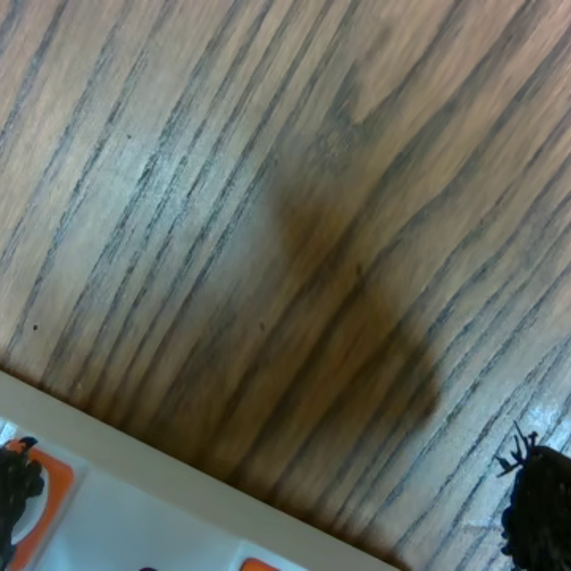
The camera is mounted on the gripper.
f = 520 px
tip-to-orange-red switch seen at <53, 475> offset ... left: 4.4 cm; down: 0.7 cm; forward: 0.5 cm
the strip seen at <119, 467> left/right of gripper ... left
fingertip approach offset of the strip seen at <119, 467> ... 1.0 cm
